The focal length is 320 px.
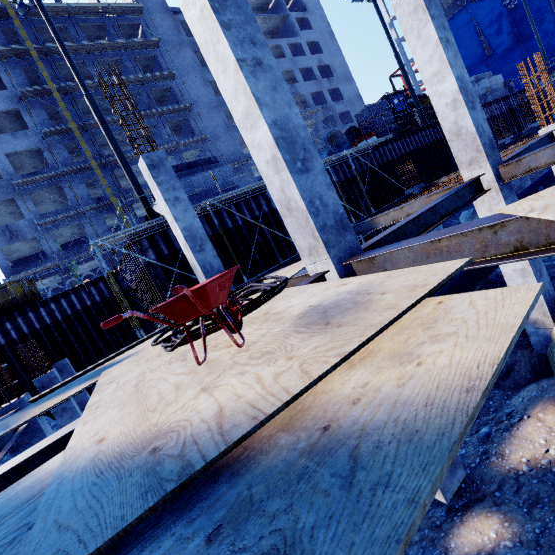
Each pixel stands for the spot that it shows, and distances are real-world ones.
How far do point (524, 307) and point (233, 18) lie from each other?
4.67 m

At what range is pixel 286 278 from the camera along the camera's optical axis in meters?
4.14

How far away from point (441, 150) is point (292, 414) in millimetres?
26450

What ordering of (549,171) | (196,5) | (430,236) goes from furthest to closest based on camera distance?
(549,171), (196,5), (430,236)

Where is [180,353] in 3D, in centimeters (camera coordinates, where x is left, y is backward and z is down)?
(97, -324, 76)

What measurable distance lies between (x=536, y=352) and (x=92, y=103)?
16.8 metres

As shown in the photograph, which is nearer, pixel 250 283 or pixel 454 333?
pixel 454 333

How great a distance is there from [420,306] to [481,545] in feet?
15.6

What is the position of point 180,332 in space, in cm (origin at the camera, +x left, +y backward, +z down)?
(116, -386, 66)

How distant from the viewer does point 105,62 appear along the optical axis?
36.9m

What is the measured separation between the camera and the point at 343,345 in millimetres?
1504

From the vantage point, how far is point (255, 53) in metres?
4.13

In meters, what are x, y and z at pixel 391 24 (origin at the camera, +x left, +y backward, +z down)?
(-20.27, -56.20, -44.91)

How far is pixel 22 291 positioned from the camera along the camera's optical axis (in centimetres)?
1769

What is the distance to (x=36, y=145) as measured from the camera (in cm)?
3139

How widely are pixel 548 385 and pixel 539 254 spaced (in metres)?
5.63

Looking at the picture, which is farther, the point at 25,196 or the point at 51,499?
the point at 25,196

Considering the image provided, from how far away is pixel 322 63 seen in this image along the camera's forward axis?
2046 inches

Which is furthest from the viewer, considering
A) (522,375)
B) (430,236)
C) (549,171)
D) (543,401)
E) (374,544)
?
(549,171)

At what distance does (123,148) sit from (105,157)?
7.20 metres

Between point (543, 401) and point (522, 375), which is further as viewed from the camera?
point (522, 375)

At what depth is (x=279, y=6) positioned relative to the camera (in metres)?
50.9

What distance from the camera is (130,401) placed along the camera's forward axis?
239 centimetres
